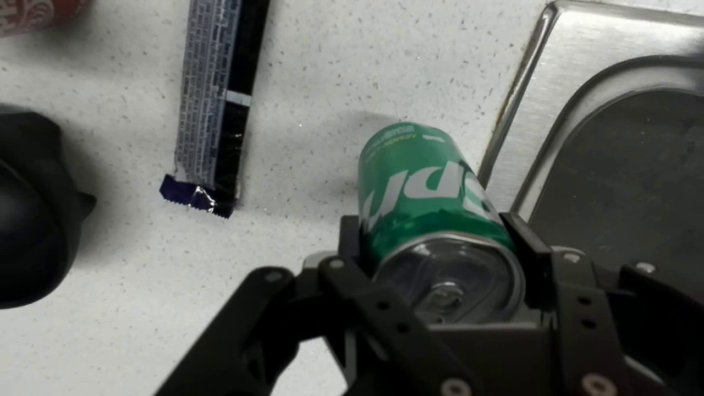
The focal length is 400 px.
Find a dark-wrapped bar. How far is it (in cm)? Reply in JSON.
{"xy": [215, 93], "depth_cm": 21.4}
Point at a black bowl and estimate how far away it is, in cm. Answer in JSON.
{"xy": [32, 220], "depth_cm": 23.6}
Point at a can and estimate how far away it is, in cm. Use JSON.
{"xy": [423, 181], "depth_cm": 14.5}
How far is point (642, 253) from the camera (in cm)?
28.5
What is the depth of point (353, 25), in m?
0.217
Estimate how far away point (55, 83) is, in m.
0.233
